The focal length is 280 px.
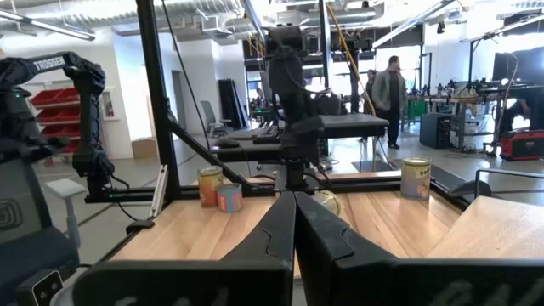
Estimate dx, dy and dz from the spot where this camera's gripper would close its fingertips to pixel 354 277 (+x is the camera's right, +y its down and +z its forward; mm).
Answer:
(5, 5, -56)

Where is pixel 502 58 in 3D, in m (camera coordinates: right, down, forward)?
(3.174, -1.311, 3.751)

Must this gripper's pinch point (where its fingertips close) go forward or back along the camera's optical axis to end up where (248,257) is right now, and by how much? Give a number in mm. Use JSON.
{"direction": "back", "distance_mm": 49}

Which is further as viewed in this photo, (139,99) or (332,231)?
(139,99)

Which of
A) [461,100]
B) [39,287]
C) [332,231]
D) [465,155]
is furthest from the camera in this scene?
[461,100]

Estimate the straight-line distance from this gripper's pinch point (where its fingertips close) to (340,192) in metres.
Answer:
0.695

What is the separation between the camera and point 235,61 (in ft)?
17.113

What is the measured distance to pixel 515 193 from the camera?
2690 mm

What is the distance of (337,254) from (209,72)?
5551 mm

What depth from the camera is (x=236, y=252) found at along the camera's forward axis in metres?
0.061

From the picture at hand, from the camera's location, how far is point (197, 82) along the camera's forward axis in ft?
17.421

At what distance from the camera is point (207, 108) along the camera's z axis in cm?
530.0

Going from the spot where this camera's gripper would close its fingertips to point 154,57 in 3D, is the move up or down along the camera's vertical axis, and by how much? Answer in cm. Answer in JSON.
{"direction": "up", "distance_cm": 27.2}

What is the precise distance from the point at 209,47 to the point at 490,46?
4831 mm

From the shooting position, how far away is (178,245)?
1.812 ft

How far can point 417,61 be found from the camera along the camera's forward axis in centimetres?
516.6

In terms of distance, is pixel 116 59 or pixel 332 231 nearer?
pixel 332 231

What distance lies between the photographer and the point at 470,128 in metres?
4.609

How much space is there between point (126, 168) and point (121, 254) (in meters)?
4.782

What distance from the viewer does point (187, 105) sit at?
5.530 meters

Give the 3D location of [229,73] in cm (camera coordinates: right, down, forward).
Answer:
(-77.6, -153.8, 527.5)

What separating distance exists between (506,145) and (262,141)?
4.108m

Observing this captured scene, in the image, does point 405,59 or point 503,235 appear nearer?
point 503,235

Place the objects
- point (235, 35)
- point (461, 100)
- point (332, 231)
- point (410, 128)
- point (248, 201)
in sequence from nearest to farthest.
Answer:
point (332, 231)
point (248, 201)
point (461, 100)
point (235, 35)
point (410, 128)

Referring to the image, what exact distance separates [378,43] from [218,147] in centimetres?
496.8

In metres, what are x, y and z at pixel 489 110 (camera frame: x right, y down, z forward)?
(3.455, -0.699, 4.334)

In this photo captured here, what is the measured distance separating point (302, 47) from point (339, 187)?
415 millimetres
